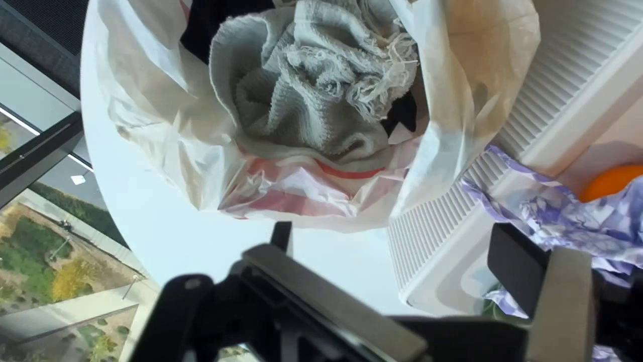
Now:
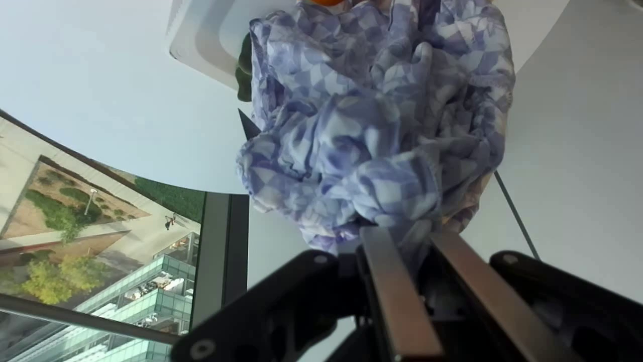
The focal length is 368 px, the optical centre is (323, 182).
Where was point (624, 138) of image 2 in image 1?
out of view
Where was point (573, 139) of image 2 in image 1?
out of view
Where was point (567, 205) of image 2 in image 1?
out of view
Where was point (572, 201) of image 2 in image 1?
out of view
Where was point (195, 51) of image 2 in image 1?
[434, 300]
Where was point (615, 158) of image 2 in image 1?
out of view
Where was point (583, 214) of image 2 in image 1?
out of view
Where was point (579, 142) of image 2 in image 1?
out of view
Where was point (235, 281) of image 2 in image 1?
out of view
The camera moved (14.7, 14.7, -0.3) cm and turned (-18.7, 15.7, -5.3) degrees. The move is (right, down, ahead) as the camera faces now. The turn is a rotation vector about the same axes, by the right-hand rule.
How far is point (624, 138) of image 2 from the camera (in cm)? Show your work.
Match in image 1: out of view, so can't triangulate
Depth ≈ 102.7 cm
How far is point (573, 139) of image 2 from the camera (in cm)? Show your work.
Match in image 1: out of view, so can't triangulate
Depth ≈ 109.7 cm
